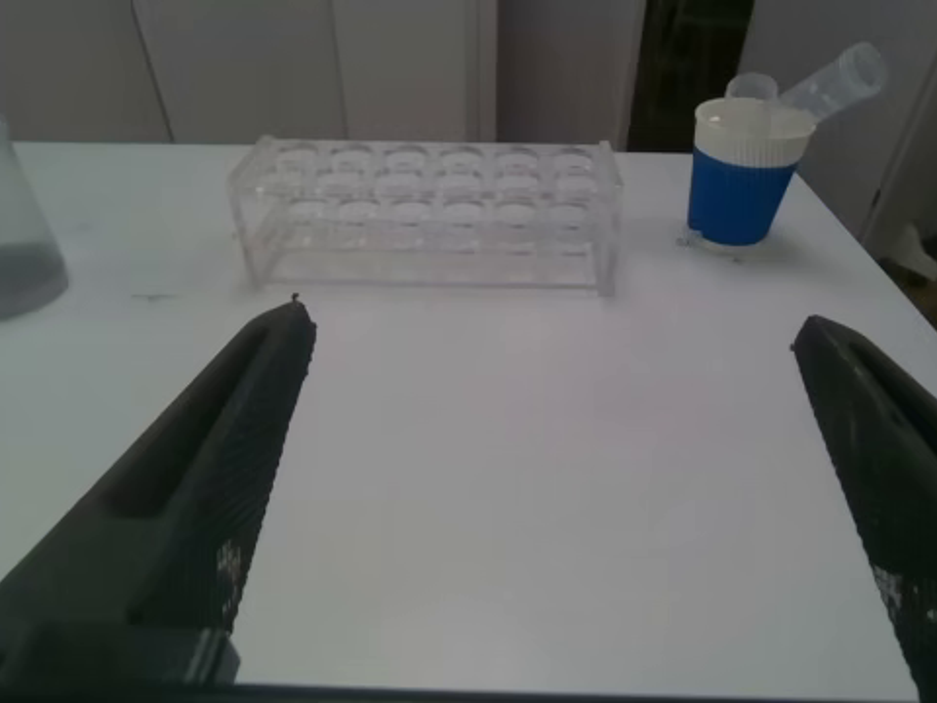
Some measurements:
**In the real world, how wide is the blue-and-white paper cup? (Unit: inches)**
2.5

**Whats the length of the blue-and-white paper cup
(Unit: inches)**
3.8

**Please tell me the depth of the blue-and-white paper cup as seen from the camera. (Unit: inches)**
16.0

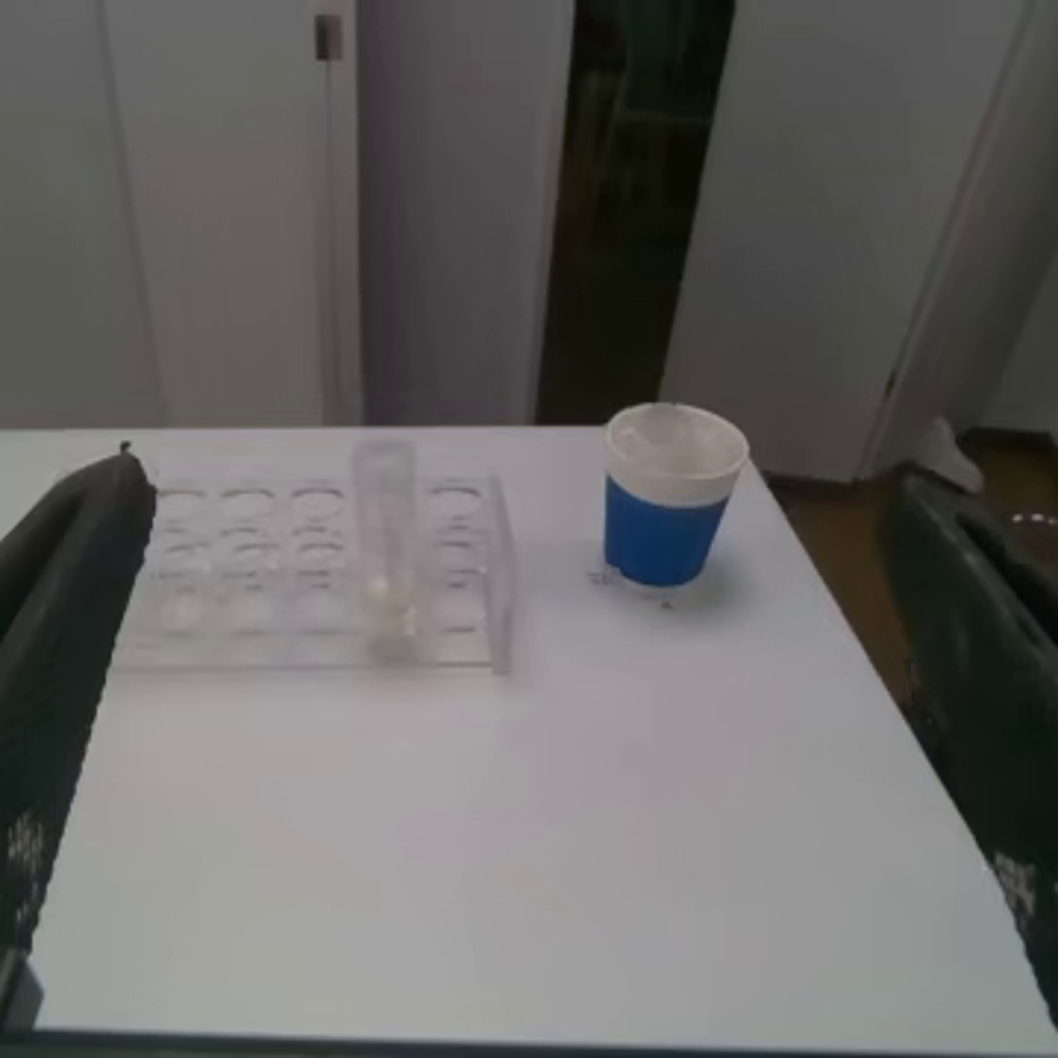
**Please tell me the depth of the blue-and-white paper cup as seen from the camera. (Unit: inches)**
20.3

